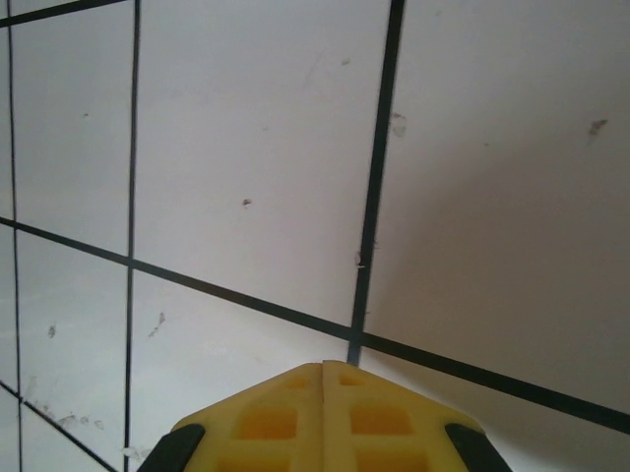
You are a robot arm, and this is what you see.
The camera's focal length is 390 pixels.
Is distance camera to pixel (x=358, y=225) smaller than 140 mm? yes
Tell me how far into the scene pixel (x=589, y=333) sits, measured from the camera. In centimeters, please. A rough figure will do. Looks like 8 cm.
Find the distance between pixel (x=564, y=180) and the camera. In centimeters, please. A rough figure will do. Pixel (x=564, y=180) sits about 8 cm away.
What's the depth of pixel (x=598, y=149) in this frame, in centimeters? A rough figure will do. Depth: 7 cm.
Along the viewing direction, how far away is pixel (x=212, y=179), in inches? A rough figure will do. 5 in from the camera.
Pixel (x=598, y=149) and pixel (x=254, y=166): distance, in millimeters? roughly 85 mm
